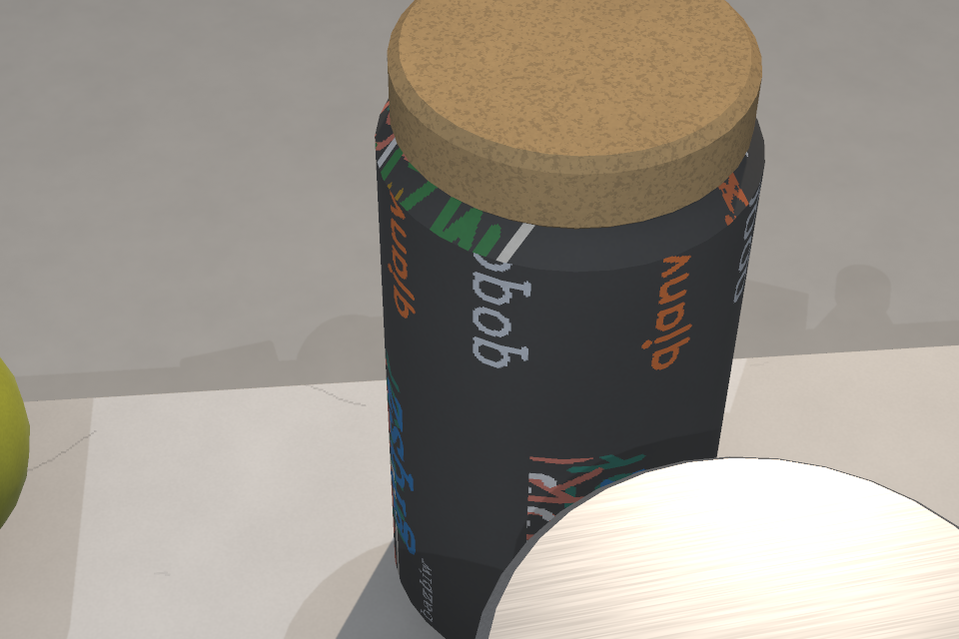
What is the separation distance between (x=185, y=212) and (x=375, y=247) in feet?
0.66

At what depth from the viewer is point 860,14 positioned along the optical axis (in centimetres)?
196.8

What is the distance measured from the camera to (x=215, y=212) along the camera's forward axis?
1.71 meters

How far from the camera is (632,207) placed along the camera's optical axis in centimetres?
26.5

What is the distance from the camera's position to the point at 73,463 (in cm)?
39.7

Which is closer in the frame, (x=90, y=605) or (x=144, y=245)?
(x=90, y=605)

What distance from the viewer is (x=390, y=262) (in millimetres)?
296

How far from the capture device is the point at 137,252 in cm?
166.8

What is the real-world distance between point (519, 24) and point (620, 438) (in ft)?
0.25

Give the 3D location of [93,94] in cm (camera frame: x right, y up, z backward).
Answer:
(-42.5, 24.8, -185.0)

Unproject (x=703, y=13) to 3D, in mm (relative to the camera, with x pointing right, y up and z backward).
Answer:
(38, 52, -285)

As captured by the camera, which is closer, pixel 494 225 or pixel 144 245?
pixel 494 225

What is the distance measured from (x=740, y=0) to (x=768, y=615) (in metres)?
1.83

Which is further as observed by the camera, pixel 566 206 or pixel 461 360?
pixel 461 360

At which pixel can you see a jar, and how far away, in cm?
(554, 264), 26.9 cm

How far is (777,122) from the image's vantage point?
5.979ft

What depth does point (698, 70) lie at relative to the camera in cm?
27.4

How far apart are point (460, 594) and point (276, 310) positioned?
1.29m
